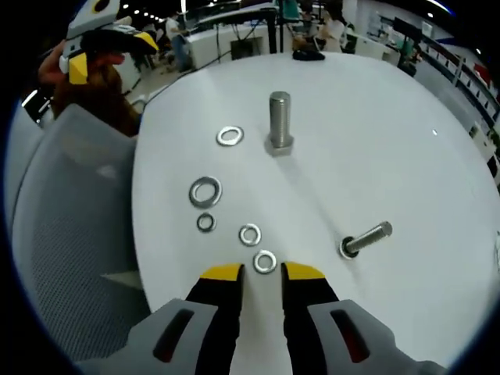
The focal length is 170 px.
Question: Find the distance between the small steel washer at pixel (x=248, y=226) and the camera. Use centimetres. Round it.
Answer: Seen from the camera, the small steel washer at pixel (x=248, y=226) lies at a depth of 14 cm.

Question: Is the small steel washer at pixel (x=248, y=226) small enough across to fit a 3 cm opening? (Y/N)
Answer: Y

